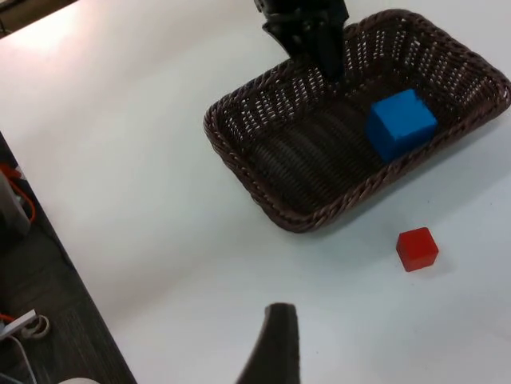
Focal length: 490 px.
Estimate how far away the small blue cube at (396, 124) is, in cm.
51.3
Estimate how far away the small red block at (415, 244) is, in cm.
50.3
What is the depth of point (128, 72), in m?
0.670
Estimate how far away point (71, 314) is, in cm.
130.0
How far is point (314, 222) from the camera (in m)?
0.445
